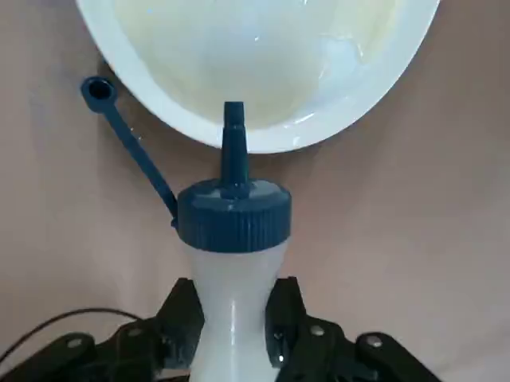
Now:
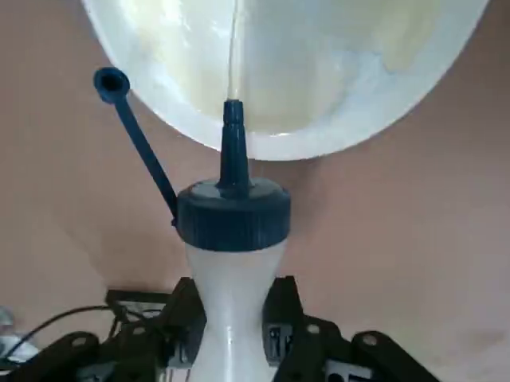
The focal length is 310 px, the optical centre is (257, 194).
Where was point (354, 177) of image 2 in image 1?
[326, 184]
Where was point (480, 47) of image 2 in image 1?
[425, 50]
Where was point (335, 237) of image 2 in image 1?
[305, 263]
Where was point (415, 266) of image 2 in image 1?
[378, 290]
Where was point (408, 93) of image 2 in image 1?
[383, 79]
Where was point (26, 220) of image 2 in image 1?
out of view
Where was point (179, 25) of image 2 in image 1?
out of view
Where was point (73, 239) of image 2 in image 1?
out of view
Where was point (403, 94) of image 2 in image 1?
[379, 80]
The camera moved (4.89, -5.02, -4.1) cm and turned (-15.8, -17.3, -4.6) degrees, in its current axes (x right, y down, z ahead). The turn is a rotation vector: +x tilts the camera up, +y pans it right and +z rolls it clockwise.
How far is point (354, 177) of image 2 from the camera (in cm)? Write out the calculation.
Match in image 1: (326, 184)
Lens distortion: small
Corrected for the turn = (326, 184) rotated by (15.8, 17.3, 4.6) degrees = (447, 99)
Parallax in x = 447 - 354 = 93 px
Pixels from centre = 447 - 257 = 190 px
Depth = (focal length * move right - pixels from centre * move ahead) / parallax = (310 * 4.89 - 190 * (-4.1)) / 93 = (1515.9 - (-779)) / 93 = 2294.9 / 93 = 24.7 cm
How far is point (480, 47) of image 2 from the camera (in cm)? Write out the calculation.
Match in image 1: (425, 50)
Lens distortion: small
Corrected for the turn = (425, 50) rotated by (15.8, 17.3, 4.6) degrees = (666, -117)
Parallax in x = 666 - 480 = 186 px
Pixels from centre = 666 - 257 = 409 px
Depth = (focal length * move right - pixels from centre * move ahead) / parallax = (310 * 4.89 - 409 * (-4.1)) / 186 = (1515.9 - (-1676.9)) / 186 = 3192.8 / 186 = 17.2 cm
